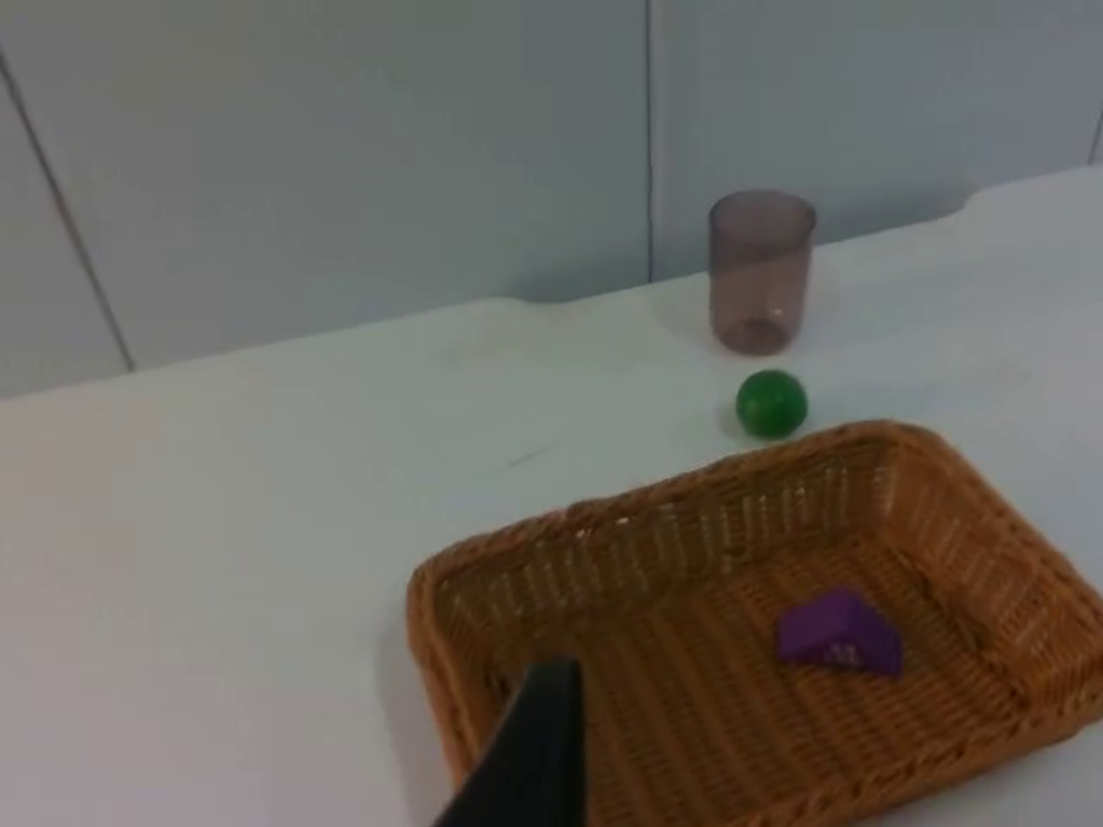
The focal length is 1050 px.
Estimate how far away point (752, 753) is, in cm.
49.9
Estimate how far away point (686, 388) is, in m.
0.73
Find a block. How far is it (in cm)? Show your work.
Pixel: (840, 633)
Opposite edges: (780, 620), (901, 637)
Span in pixels = sqrt((901 - 780)**2 + (637 - 620)**2) = 122 px
True span ~ 6.0 cm
Distance = focal length * true span / span in pixels = 1050 * 6.0 / 122 = 51.6 cm
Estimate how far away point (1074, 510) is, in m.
0.62
